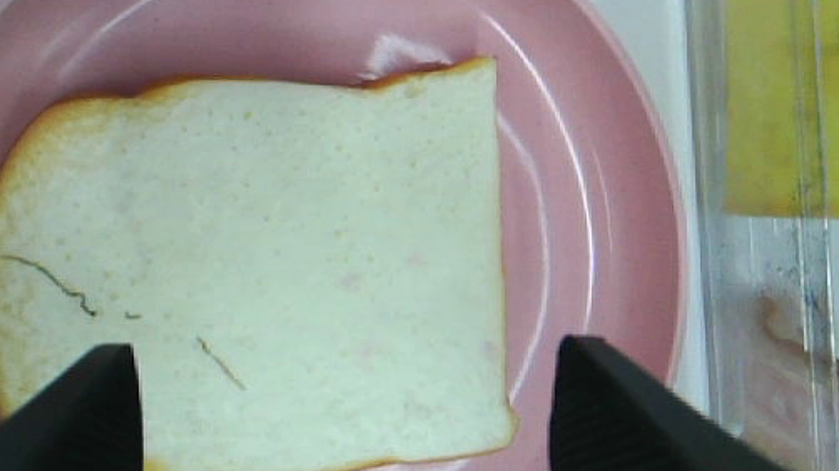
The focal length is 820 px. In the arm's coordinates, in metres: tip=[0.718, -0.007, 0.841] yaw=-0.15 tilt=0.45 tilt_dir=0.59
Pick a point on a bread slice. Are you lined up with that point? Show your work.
Bread slice: at (286, 243)
Going straight down, the gripper lands at: (221, 291)
Error right in the image: about 0.017 m
Error up in the image: about 0.011 m
Image right, in the arm's axes = (cos(yaw), sin(yaw)) = (cos(-0.15), sin(-0.15)) = (0.989, -0.149)
Image up, in the arm's axes = (-sin(yaw), cos(yaw)) = (0.149, 0.989)
Move = error right * image right + error up * image up = 0.017 * (0.989, -0.149) + 0.011 * (0.149, 0.989) = (0.018, 0.008) m
Target = tip + move = (0.718, -0.007) + (0.018, 0.008) = (0.736, 0.001) m
Distance to move = sqrt(0.018^2 + 0.008^2) = 0.01970 m
Lined up (within 0.02 m)? 0.01970 < 0.02, so yes
